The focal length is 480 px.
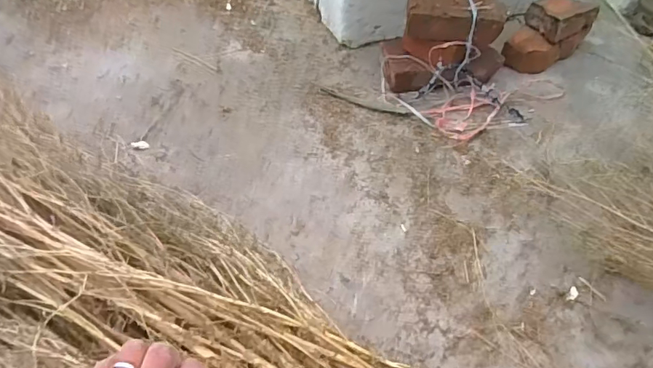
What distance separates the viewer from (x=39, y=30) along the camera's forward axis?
1052 millimetres

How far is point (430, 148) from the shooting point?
83.5cm

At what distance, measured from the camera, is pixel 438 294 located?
0.65 m

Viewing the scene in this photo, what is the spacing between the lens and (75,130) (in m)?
0.85

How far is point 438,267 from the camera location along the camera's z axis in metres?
0.68

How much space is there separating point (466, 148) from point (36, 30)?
0.94 metres

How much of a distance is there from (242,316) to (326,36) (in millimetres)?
766

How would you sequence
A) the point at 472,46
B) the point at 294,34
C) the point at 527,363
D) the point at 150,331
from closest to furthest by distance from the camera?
the point at 150,331 → the point at 527,363 → the point at 472,46 → the point at 294,34

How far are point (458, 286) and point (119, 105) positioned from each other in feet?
2.21

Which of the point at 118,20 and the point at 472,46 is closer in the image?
the point at 472,46

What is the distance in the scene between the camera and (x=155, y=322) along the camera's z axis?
16.26 inches

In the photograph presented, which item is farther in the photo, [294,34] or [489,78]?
[294,34]

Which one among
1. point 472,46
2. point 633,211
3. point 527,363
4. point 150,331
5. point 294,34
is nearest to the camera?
point 150,331

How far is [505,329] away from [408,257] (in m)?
0.16

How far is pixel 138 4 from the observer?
1.12 m

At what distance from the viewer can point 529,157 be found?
0.81 meters

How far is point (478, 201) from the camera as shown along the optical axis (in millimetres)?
763

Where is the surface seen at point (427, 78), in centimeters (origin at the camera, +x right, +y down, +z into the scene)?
(19.5, -20.4, 91.1)

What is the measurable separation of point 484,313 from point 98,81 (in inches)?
31.89

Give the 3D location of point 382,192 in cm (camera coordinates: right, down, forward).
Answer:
(9.1, 1.3, 77.1)

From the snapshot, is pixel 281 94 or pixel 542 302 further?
pixel 281 94

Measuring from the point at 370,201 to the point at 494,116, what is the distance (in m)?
0.31

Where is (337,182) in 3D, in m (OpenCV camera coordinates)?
(0.019, -0.003, 0.787)
